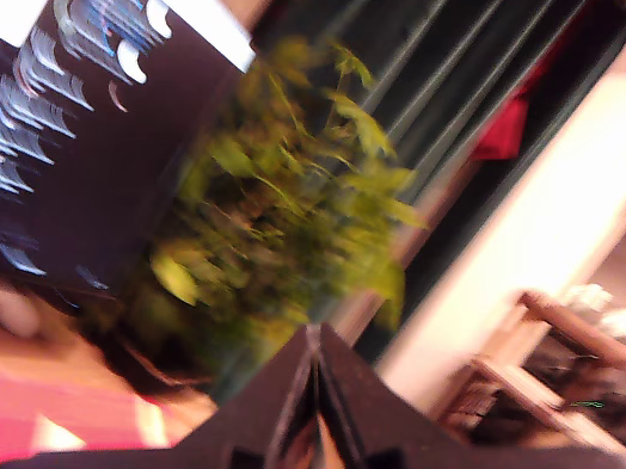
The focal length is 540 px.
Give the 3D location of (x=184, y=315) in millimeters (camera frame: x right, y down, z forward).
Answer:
(-180, 114, 753)

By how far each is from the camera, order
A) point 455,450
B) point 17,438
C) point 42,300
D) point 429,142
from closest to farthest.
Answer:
1. point 455,450
2. point 17,438
3. point 42,300
4. point 429,142

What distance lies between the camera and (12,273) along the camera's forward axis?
1.634 ft

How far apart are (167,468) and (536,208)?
1.990 m

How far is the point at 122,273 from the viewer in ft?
1.927

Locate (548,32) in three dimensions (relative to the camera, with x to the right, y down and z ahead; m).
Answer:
(0.604, -0.519, 1.400)

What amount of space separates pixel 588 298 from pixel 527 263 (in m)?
0.355

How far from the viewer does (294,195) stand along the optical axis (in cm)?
76.2

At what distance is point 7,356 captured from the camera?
59.7 centimetres

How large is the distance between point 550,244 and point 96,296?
5.700 feet

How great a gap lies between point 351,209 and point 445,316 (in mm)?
1189

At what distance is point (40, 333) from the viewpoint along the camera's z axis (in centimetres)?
66.6

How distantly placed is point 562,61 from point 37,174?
1722mm

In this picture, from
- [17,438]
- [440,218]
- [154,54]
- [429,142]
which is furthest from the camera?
[440,218]

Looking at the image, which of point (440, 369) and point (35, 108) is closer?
point (35, 108)

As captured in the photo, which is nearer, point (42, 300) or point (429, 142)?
point (42, 300)

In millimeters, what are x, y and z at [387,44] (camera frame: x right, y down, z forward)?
(149, -381, 1081)

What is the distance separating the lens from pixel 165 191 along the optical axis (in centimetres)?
56.2

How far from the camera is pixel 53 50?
0.415 m

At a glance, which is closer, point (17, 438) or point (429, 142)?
point (17, 438)

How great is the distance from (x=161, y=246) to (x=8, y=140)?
262 millimetres

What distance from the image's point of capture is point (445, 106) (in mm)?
1314

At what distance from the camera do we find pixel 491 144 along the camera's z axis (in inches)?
66.04
